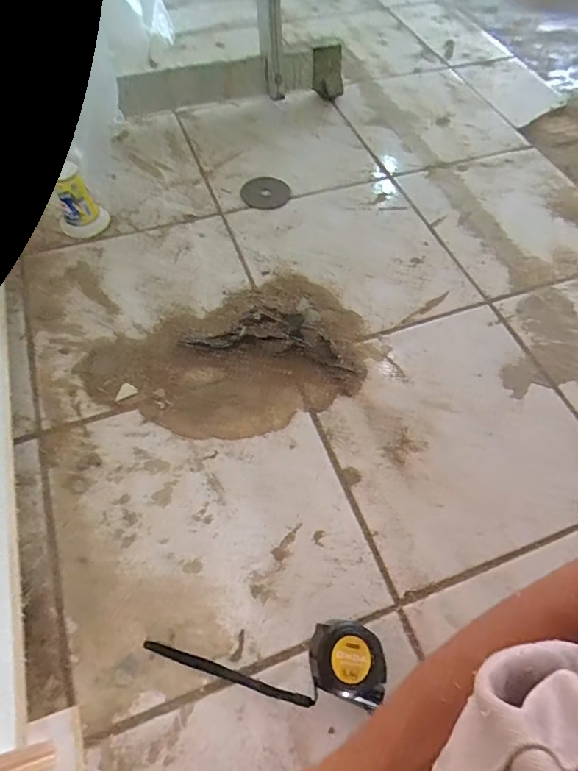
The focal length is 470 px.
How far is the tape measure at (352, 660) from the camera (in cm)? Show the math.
Edges: (349, 620), (349, 702)
Actual size: about 7.1 cm
Apparent size = 702 - 620 = 82 px
Depth = focal length * actual size / apparent size = 470 * 7.1 / 82 = 40.7 cm
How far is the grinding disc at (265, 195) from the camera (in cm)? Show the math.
Edges: (240, 194), (291, 194)
Actual size: about 8.5 cm
Apparent size = 291 - 240 = 51 px
Depth = focal length * actual size / apparent size = 470 * 8.5 / 51 = 78.3 cm
